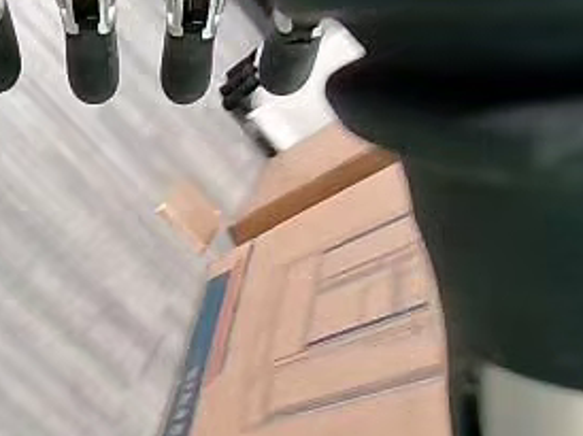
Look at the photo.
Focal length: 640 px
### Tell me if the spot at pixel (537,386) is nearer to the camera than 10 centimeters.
Yep.

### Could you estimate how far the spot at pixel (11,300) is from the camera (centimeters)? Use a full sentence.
Along the camera's viewing axis, the spot at pixel (11,300) is 69.5 centimeters out.

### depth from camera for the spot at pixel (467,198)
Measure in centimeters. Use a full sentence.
The distance from the camera to the spot at pixel (467,198) is 6.6 centimeters.

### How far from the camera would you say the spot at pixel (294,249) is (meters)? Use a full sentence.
The spot at pixel (294,249) has a depth from the camera of 0.894 meters.

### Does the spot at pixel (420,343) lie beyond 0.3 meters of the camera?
Yep.

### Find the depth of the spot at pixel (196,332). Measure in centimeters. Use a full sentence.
Along the camera's viewing axis, the spot at pixel (196,332) is 89.2 centimeters out.

